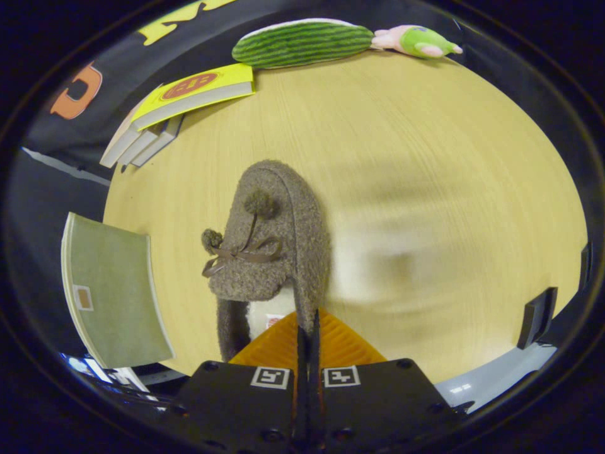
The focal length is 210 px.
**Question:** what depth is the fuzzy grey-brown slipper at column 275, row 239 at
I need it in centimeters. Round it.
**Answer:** The fuzzy grey-brown slipper at column 275, row 239 sits about 15 cm away.

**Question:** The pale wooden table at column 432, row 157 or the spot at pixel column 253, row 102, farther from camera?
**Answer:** That's the spot at pixel column 253, row 102.

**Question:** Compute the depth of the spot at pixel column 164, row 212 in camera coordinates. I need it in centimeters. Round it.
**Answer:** 31 cm, roughly.

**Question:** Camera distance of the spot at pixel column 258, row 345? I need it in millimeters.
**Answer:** About 93 mm.

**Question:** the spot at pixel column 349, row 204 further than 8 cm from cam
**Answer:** yep

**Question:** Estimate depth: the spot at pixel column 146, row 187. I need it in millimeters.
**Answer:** I'd say 376 mm.

